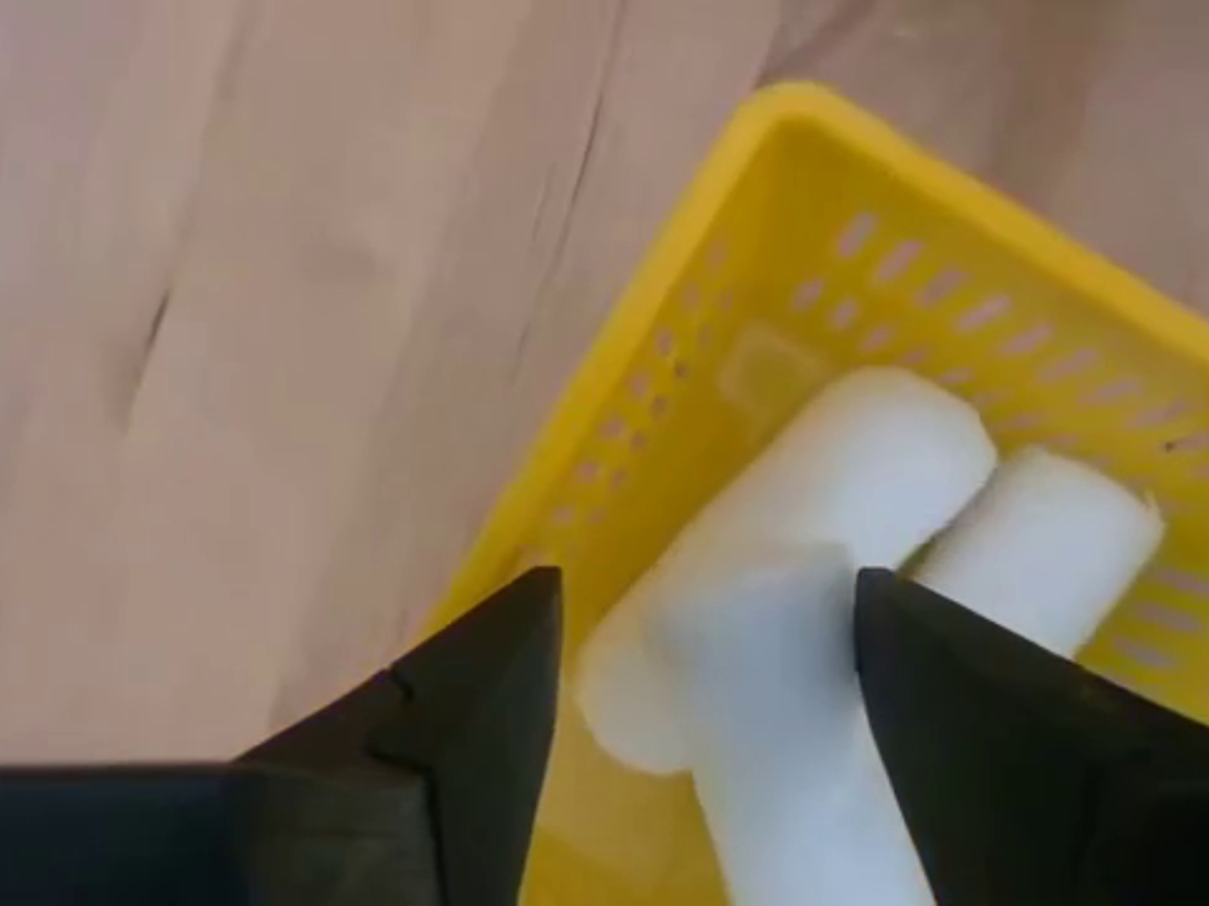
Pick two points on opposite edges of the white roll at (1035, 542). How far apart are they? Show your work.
Physical size ≈ 2.7 cm
Endpoints: (972, 505), (1122, 593)
Apparent size = √((1122 − 972)² + (593 − 505)²) = 174 px
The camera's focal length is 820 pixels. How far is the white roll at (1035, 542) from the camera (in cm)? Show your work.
Depth = focal length × physical size ÷ apparent size = 820 × 2.7 ÷ 174 = 12.7 cm
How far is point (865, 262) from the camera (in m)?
0.12
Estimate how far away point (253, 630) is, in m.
0.16
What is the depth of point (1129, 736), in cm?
6.3
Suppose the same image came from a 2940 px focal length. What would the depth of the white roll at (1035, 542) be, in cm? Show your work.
Depth = focal length × physical size ÷ apparent size = 2940 × 2.7 ÷ 174 = 45.6 cm
